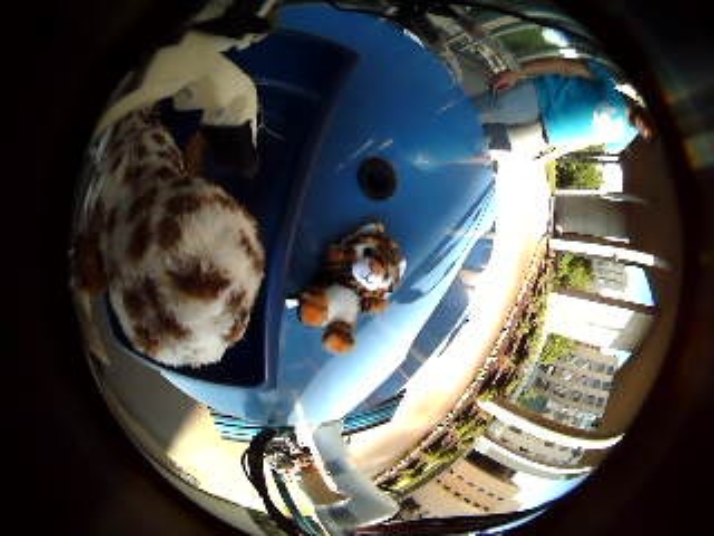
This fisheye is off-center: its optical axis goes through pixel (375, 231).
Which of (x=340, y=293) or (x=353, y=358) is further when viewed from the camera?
(x=353, y=358)

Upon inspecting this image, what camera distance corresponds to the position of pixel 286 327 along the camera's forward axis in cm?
21.9

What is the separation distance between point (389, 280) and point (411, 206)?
0.16 meters

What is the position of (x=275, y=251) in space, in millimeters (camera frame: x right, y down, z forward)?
(-76, 2, 121)

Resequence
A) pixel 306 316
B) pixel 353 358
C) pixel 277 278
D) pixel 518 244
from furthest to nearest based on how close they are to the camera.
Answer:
pixel 518 244
pixel 353 358
pixel 306 316
pixel 277 278

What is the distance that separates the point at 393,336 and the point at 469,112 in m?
0.69

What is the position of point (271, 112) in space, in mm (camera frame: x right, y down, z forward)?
(-138, -185, 165)

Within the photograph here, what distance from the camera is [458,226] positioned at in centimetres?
40.0

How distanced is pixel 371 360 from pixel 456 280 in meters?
0.29

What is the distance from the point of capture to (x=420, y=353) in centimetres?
38.9

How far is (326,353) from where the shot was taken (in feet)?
0.83

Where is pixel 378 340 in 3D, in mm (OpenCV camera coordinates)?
(11, 181, 306)

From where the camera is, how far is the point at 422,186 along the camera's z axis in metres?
0.32

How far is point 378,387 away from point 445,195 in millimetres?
481

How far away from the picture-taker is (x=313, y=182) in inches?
8.50

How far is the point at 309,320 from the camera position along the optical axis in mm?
157

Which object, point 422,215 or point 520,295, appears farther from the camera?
point 520,295

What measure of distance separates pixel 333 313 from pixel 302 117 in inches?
10.52

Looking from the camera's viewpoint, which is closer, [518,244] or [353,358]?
[353,358]

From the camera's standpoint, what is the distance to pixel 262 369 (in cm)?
12.9

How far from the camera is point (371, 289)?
206 mm

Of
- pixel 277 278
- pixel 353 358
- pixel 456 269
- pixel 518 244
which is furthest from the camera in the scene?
pixel 518 244

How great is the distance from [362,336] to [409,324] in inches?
4.54
